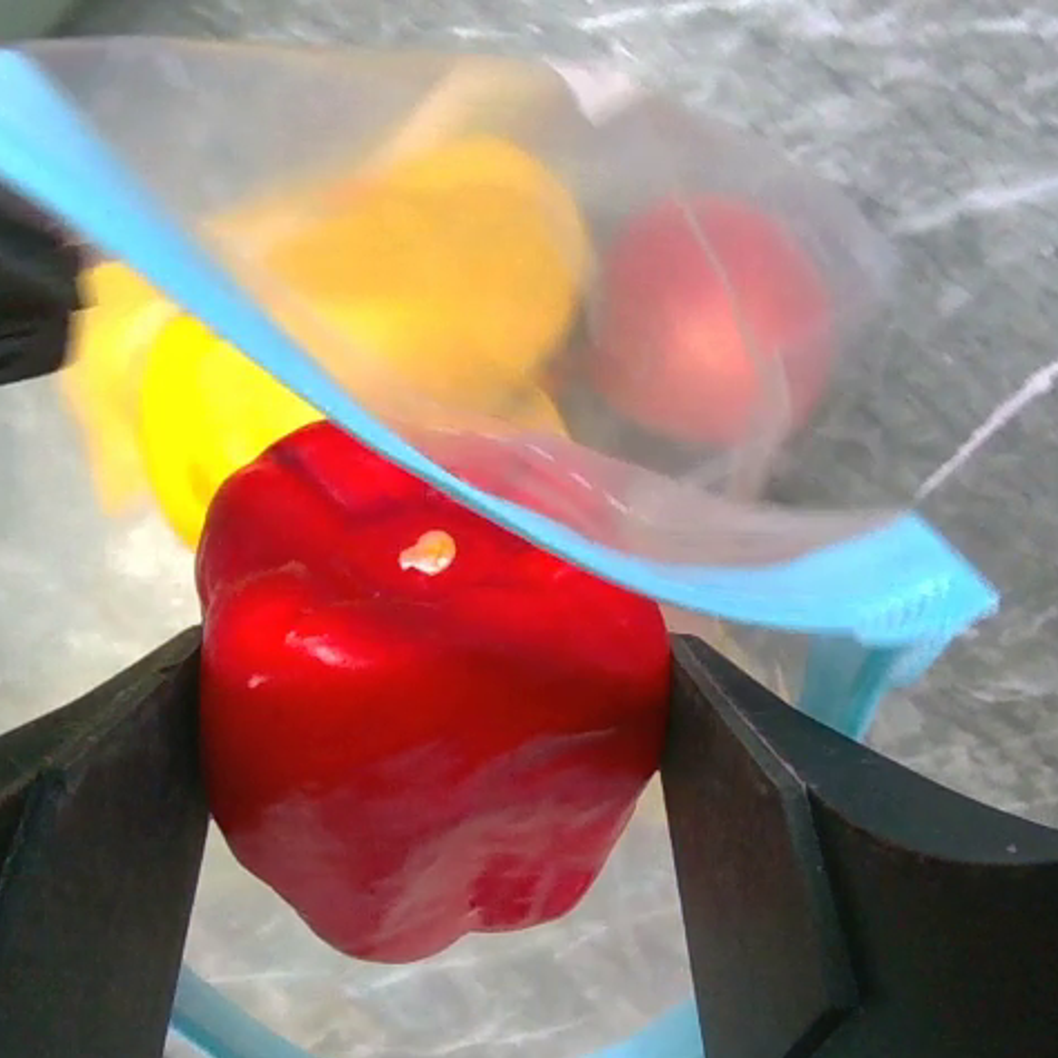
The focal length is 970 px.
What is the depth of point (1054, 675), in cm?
30.0
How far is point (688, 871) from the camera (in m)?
0.122
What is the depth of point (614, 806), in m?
0.147
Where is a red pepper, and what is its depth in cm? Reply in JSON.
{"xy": [438, 675], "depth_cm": 12.1}
